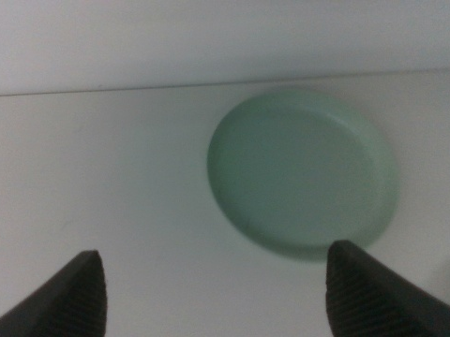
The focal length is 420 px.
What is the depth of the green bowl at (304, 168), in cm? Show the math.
Real size ≈ 19.4 cm
Edges: (218, 124), (386, 225)
Size in the image = √((386 - 218)² + (225 - 124)²) = 196 px
Depth = focal length × real size / size in the image = 420 × 19.4 / 196 = 41.6 cm
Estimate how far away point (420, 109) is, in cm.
49.8
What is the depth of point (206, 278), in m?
0.377
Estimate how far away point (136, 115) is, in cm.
46.9
